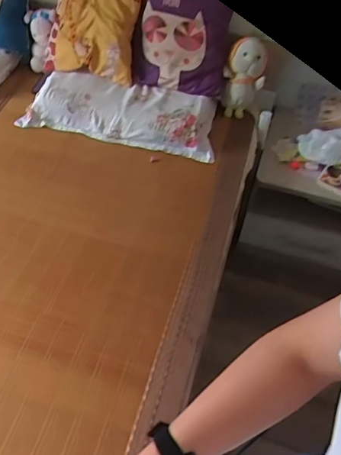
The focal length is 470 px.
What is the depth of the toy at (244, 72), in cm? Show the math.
Edges: (249, 36), (238, 119)
Real size ≈ 24.0 cm
Size in pixels = sqrt((249 - 238)^2 + (119 - 36)^2) = 84 px
Distance from the camera = focal length * real size / size in pixels = 470 * 24.0 / 84 = 134.3 cm
